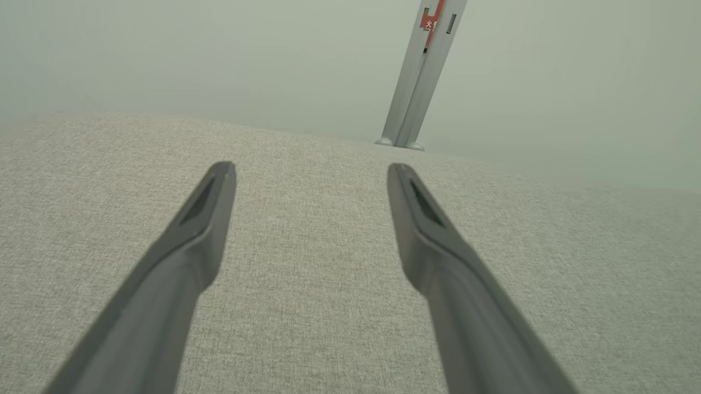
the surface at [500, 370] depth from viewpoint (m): 0.064
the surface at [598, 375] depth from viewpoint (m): 0.264
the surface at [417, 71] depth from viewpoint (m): 0.728
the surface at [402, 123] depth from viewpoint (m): 0.790
